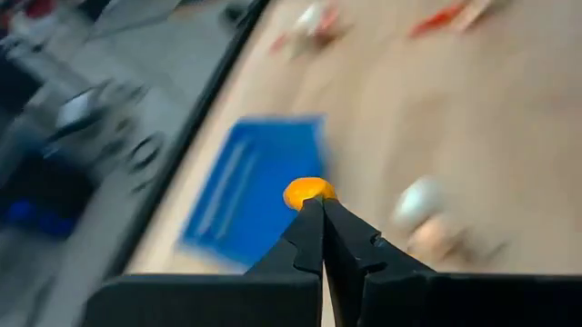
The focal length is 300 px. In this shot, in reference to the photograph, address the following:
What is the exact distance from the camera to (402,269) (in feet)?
0.194

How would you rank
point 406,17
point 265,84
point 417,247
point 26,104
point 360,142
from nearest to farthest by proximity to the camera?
point 417,247
point 360,142
point 406,17
point 265,84
point 26,104

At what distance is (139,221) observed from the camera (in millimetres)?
400

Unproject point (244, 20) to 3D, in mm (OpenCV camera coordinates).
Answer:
(-94, -281, 562)

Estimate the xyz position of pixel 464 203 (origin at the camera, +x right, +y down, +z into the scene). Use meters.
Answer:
(0.144, 0.031, 0.247)

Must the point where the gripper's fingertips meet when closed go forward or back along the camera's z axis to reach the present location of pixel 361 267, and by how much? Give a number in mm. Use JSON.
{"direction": "back", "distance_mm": 49}

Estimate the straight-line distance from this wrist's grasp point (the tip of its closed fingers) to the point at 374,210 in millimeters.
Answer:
183

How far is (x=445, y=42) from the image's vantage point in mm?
340

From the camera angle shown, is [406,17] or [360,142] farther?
[406,17]

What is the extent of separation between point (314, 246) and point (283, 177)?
275 millimetres

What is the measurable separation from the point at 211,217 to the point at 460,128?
265 mm

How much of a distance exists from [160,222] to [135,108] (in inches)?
98.08

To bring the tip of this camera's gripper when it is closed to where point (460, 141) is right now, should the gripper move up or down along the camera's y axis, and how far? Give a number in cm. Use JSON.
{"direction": "up", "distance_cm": 4.3}

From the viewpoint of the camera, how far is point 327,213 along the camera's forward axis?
92 mm

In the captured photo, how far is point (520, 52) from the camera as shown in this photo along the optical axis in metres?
0.292

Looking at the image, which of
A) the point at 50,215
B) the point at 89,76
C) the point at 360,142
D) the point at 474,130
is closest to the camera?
the point at 474,130

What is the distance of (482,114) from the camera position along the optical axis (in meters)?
0.278

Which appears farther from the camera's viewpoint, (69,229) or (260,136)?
(69,229)

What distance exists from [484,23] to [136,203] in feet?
6.411

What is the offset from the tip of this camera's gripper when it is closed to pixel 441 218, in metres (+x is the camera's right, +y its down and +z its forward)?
(0.116, 0.025, 0.140)

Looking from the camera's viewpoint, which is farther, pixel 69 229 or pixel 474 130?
pixel 69 229

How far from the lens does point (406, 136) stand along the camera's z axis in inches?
11.90

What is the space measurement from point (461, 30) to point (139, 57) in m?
3.390

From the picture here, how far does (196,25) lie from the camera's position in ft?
9.181

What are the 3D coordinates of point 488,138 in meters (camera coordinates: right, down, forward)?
(0.177, -0.025, 0.264)

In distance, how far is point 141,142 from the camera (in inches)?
86.79

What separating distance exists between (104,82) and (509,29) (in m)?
3.478
